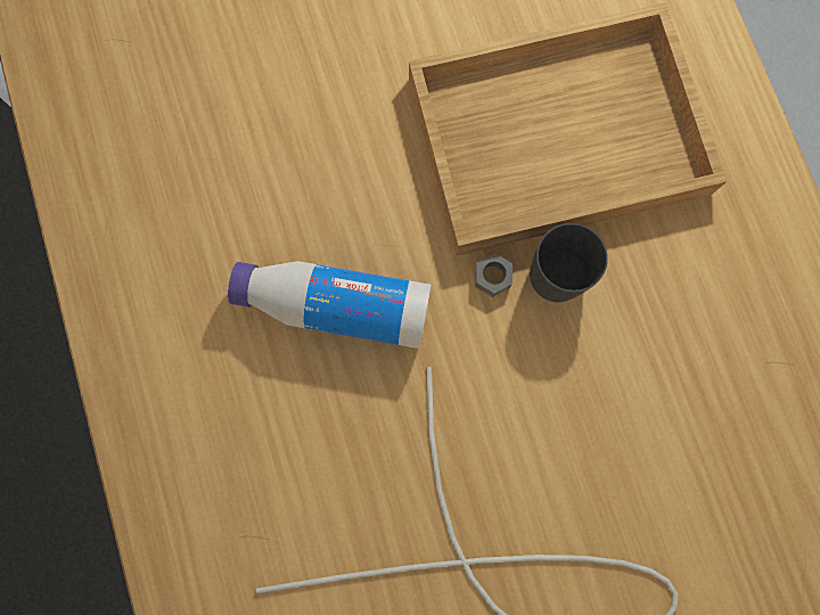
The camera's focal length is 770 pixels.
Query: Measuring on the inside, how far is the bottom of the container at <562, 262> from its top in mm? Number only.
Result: 48
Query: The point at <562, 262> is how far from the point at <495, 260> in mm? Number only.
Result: 50
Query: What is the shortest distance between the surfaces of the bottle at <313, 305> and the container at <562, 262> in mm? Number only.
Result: 71
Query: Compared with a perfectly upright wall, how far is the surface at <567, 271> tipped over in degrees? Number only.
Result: 90
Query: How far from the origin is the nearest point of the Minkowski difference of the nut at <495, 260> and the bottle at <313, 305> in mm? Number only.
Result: 33
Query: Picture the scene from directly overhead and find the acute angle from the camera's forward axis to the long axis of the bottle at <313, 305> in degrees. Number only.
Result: 81
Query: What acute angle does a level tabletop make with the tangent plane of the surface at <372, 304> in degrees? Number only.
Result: 6
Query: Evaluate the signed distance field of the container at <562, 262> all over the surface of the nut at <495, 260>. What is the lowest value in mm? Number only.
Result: 13
